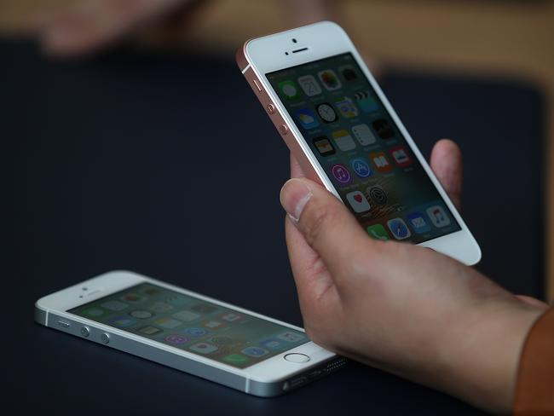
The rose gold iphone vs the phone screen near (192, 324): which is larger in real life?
Judging true size, the larger of the phone screen near (192, 324) and the rose gold iphone is the rose gold iphone.
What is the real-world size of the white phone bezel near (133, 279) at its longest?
The physical length of the white phone bezel near (133, 279) comes to roughly 12.8 centimetres.
